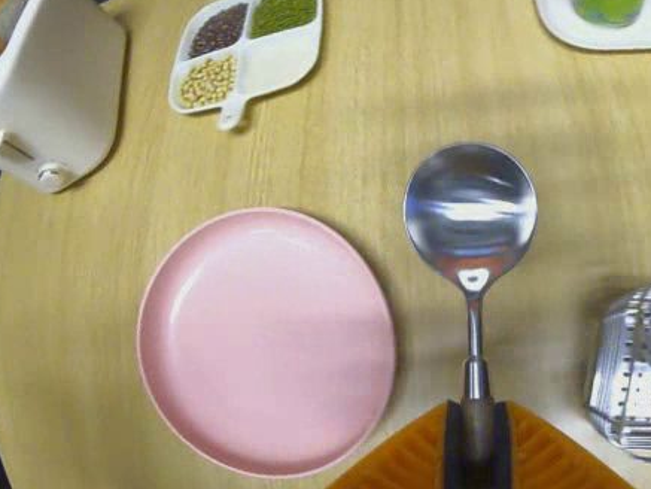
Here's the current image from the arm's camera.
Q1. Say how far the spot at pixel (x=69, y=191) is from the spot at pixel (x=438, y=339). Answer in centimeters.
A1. 42.7

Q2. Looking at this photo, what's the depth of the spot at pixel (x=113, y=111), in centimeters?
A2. 46.7

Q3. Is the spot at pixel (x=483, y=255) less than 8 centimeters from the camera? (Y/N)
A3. N

